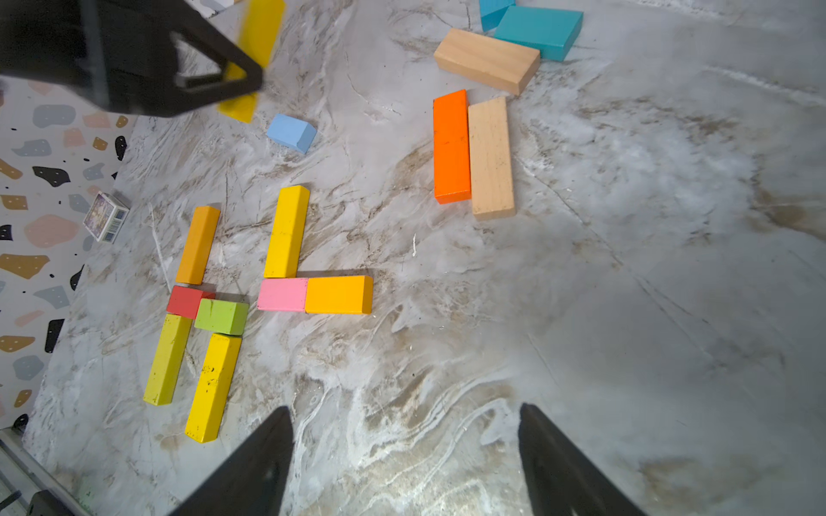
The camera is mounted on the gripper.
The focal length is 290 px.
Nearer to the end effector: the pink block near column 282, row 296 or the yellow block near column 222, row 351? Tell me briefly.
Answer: The pink block is nearer.
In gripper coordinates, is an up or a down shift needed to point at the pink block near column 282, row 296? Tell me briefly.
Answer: You'd move down.
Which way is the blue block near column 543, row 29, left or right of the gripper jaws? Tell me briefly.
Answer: Confirmed: right.
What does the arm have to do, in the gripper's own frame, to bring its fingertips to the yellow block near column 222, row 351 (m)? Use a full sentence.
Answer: Move the gripper 0.183 m to the left, 0.118 m down and 0.151 m forward.
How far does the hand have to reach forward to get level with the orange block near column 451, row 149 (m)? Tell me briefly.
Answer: Something like 0.183 m.
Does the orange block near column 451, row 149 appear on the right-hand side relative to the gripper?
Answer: yes
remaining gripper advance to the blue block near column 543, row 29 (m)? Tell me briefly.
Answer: About 0.213 m along the axis.
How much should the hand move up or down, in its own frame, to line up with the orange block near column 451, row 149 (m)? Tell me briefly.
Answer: Move the gripper 0.055 m up.
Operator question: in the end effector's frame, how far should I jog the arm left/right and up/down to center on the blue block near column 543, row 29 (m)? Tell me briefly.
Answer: It's 0.104 m to the right and 0.135 m up.
